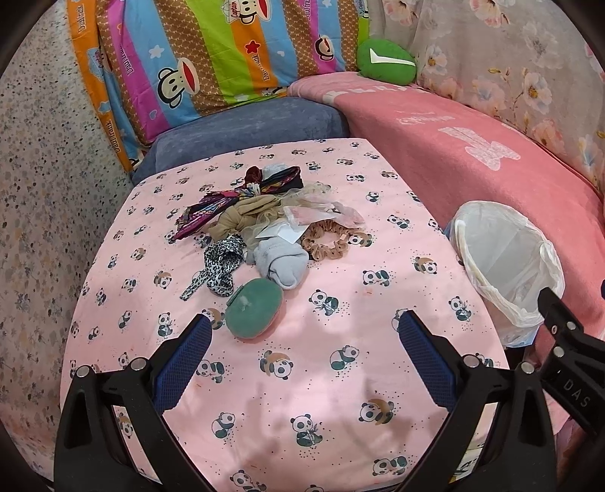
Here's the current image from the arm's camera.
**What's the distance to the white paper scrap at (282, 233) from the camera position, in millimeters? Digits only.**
298

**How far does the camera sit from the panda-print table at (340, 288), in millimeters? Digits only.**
283

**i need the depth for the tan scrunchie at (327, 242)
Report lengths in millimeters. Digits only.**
334

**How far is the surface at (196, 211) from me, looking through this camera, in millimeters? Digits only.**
328

